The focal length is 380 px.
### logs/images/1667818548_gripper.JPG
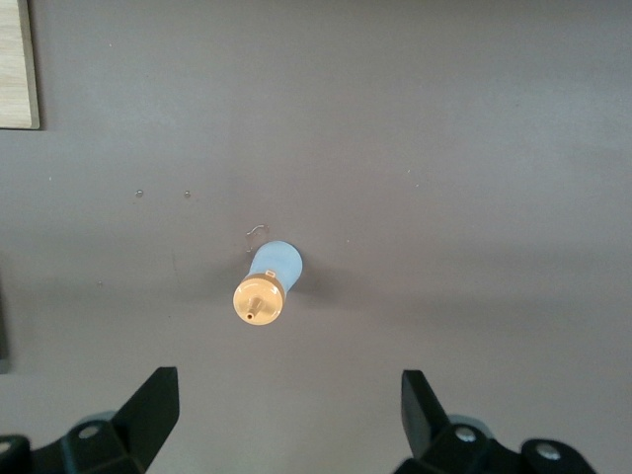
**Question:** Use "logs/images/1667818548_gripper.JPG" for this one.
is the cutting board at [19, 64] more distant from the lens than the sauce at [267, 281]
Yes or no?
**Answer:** Yes

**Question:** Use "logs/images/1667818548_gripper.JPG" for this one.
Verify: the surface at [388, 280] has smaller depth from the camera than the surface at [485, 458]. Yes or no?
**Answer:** No

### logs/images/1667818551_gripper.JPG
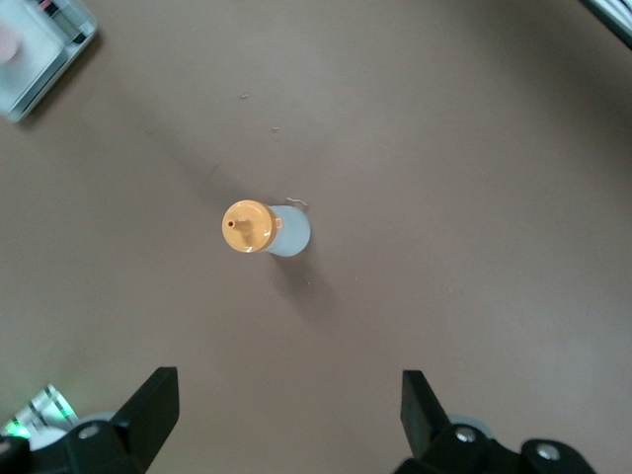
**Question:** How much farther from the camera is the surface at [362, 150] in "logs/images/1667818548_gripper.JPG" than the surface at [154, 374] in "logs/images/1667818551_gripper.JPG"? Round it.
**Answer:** 39 cm

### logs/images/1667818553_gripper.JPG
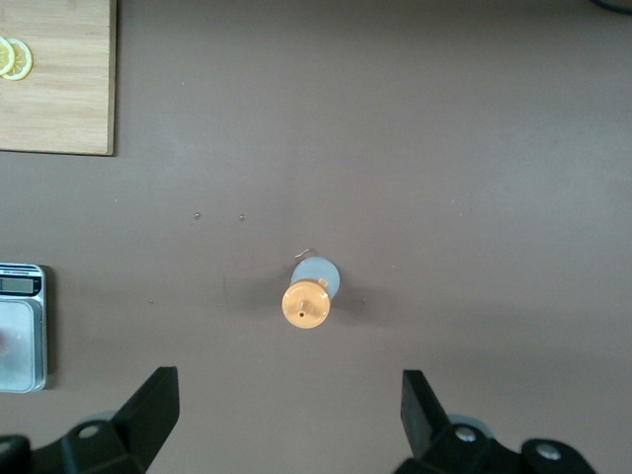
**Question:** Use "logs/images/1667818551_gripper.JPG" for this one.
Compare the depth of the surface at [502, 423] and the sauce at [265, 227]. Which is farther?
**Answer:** The surface at [502, 423]

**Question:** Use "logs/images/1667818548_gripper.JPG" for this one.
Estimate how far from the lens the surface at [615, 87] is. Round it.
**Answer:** Approximately 50 cm

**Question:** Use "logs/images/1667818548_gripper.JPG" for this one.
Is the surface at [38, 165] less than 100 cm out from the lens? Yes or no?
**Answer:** Yes

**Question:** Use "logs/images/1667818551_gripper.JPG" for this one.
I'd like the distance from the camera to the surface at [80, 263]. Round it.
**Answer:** Approximately 59 cm

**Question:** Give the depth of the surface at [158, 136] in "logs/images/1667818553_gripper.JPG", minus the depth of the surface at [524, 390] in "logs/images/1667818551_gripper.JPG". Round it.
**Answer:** 9 cm

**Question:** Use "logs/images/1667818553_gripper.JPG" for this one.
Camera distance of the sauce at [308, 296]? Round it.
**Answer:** Approximately 42 cm

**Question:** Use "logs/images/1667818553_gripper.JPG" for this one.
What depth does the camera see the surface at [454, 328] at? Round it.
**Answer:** Approximately 57 cm

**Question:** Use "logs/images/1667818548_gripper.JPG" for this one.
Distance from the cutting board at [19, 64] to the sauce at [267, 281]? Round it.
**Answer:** Approximately 45 cm

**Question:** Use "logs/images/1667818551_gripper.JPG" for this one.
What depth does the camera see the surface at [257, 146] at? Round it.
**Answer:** Approximately 55 cm

